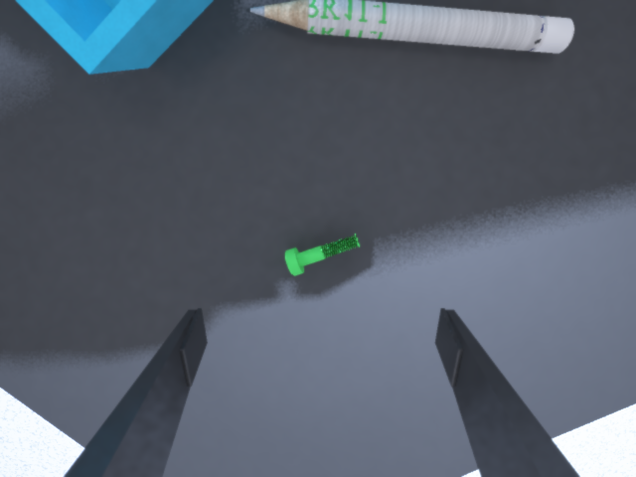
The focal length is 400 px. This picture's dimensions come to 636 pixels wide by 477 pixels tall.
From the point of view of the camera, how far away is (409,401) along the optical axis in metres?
0.216

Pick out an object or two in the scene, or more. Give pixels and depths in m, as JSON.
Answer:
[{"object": "pen", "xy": [424, 24], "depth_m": 0.129}, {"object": "bolt", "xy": [317, 253], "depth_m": 0.167}]

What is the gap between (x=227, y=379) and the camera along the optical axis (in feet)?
0.676

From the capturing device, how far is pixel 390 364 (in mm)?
205

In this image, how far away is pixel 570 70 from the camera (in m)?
0.146

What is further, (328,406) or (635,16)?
(328,406)

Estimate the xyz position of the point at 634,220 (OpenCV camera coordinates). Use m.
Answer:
(0.138, -0.008, 0.173)

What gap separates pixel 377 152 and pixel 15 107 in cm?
13.6

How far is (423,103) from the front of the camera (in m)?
0.150

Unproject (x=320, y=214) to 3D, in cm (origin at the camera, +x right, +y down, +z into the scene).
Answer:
(0.1, -1.0, 16.8)

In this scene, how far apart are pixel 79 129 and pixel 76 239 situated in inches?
1.89

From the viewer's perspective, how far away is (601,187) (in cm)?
16.6

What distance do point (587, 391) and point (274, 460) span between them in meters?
0.179

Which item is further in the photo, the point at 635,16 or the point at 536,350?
the point at 536,350

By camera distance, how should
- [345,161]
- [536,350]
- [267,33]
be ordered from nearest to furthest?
[267,33] → [345,161] → [536,350]

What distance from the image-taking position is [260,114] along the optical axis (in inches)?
5.92

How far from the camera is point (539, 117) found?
0.153 m

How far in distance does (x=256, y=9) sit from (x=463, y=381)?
13.0 centimetres
